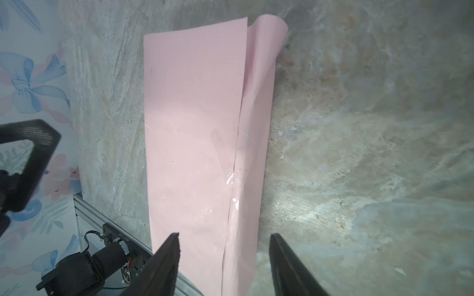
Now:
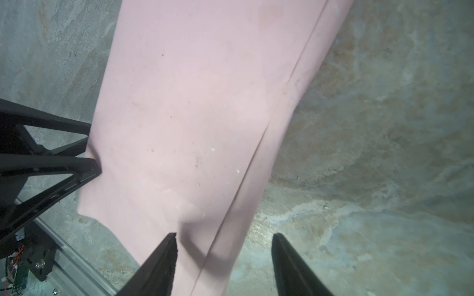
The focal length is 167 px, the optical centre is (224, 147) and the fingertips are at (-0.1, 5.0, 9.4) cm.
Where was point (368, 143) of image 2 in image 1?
[367, 147]
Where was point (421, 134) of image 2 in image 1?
[413, 131]
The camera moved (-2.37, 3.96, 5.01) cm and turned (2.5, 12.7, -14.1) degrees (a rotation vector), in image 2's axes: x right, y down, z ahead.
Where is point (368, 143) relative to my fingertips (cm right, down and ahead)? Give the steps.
Match in image 1: (367, 147)
Lens distortion: small
Corrected for the turn = (367, 147) rotated by (-2.5, -12.7, 14.1) degrees = (309, 180)
Parallax in x = 309 − 368 = -59 px
Pixels from centre = 309 − 224 = 85 px
Depth = (focal length × move right − pixels from centre × move ahead) / parallax = (167 × (-2.37) − 85 × 5.01) / (-59) = (-395.79 − 425.85) / (-59) = -821.64 / (-59) = 13.9 cm
Right of the camera = (x − centre x) × depth / focal length = (368 − 224) × 13.9 / 167 = 12.0 cm
Down from the camera = (y − centre y) × depth / focal length = (143 − 147) × 13.9 / 167 = -0.3 cm
Offset = (right, down, depth) − fingertips = (12.0, -0.3, 13.9) − (-0.1, 5.0, 9.4) = (12.1, -5.3, 4.5) cm
Between the fingers? no
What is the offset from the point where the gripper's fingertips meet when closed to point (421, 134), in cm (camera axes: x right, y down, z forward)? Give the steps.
Match in image 1: (413, 131)
Lens distortion: small
Corrected for the turn = (413, 131) rotated by (-2.5, -12.7, 14.1) degrees = (343, 175)
Parallax in x = 343 − 421 = -78 px
Pixels from centre = 343 − 224 = 119 px
Depth = (focal length × move right − pixels from centre × move ahead) / parallax = (167 × (-2.37) − 119 × 5.01) / (-78) = (-395.79 − 596.19) / (-78) = -991.98 / (-78) = 12.7 cm
Right of the camera = (x − centre x) × depth / focal length = (421 − 224) × 12.7 / 167 = 15.0 cm
Down from the camera = (y − centre y) × depth / focal length = (134 − 147) × 12.7 / 167 = -1.0 cm
Offset = (right, down, depth) − fingertips = (15.0, -1.0, 12.7) − (-0.1, 5.0, 9.4) = (15.1, -6.0, 3.3) cm
Between the fingers? no
